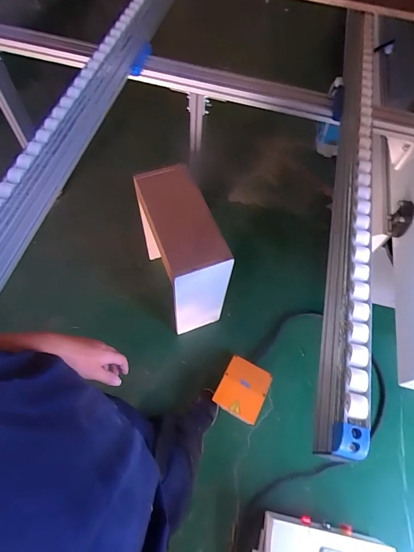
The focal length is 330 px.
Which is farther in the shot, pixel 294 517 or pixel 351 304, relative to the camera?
pixel 294 517

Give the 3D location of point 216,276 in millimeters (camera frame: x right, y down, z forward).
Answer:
(32, 1, 1080)

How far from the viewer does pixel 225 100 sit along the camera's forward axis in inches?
41.10

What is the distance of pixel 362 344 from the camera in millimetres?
527

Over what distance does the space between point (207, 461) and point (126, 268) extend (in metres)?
0.966

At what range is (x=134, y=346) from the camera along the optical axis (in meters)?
1.466

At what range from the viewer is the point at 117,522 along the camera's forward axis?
325 millimetres

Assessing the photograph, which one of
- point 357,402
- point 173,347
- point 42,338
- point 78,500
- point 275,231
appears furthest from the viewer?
point 275,231

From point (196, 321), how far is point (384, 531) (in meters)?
1.023

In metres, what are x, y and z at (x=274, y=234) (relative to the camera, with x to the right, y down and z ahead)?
(0.347, -0.213, 1.696)

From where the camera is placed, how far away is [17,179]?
0.650m

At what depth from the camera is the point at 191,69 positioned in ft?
3.518

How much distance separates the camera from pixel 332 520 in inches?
45.88

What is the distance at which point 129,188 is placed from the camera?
5.752 ft

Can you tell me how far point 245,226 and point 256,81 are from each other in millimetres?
779

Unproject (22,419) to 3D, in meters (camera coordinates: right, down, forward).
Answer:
(-0.140, 0.109, 0.249)

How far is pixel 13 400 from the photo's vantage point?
255 mm

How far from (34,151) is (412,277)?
108.8cm

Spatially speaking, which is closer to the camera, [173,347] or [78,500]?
[78,500]

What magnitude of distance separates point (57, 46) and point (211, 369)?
1.301m

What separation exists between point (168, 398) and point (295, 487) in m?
0.570

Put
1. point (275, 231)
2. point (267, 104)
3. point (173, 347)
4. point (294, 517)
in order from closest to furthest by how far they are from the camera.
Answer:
point (267, 104), point (294, 517), point (173, 347), point (275, 231)
